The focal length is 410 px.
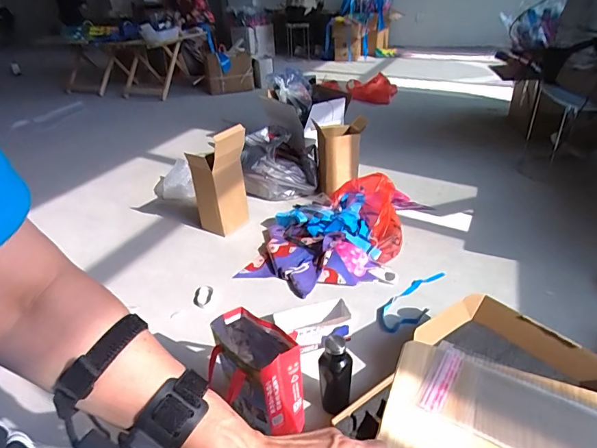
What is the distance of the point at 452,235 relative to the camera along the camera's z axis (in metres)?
1.624

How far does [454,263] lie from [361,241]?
34.8 cm

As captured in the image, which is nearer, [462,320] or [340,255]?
[462,320]

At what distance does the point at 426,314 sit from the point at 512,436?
0.882 meters

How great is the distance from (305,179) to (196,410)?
174.2 centimetres

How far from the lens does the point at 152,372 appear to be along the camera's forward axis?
0.942 feet

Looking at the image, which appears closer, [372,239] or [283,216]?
[372,239]

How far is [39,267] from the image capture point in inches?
10.98

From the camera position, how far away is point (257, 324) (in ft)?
2.931

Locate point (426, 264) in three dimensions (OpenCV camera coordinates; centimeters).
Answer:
(45.9, 14.6, 145.9)

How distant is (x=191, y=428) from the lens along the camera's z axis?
11.00 inches

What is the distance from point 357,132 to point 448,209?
1.736ft

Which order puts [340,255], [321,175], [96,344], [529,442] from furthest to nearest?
[321,175] > [340,255] > [529,442] > [96,344]

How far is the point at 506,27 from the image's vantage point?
7.632 ft

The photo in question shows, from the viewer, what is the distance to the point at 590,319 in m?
1.222

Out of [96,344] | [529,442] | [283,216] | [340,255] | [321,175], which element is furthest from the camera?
[321,175]

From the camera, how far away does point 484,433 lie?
40.3 cm

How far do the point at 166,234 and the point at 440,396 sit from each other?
1547mm

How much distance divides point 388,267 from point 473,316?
1.241 feet

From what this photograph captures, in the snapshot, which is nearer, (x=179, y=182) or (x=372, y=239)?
(x=372, y=239)

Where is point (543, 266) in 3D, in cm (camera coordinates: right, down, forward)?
(85.1, 14.9, 141.1)

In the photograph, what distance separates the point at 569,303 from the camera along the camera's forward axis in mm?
1280

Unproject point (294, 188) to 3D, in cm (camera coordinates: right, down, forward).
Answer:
(-1.8, -17.0, 191.5)
